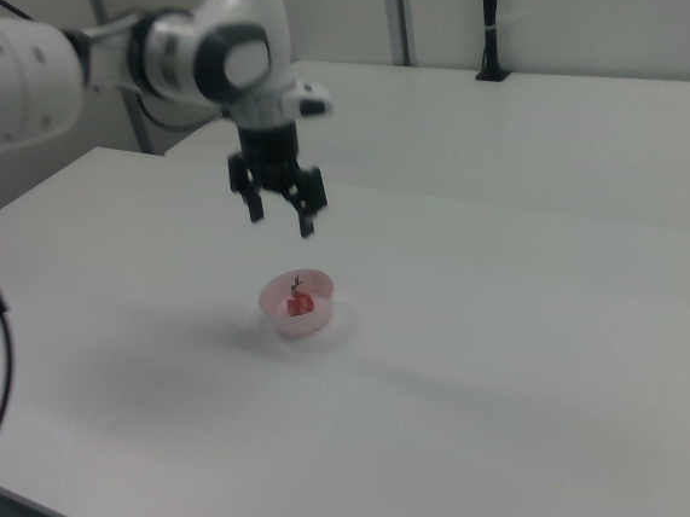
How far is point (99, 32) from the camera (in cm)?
79.6
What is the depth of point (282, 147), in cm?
93.5
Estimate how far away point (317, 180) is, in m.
0.956
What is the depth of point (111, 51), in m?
0.808
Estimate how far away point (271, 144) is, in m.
0.927
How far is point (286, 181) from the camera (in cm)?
96.4
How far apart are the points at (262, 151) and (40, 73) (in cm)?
35.7
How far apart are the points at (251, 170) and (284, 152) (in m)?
0.076
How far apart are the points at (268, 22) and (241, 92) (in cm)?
9.4
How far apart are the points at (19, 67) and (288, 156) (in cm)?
39.7
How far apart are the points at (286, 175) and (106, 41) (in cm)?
27.2
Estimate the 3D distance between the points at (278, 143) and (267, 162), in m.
0.029
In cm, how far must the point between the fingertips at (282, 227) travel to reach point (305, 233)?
5.1
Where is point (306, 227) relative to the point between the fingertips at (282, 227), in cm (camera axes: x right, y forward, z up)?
3.8, -3.9, 0.0
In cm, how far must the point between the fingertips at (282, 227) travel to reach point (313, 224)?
6.0
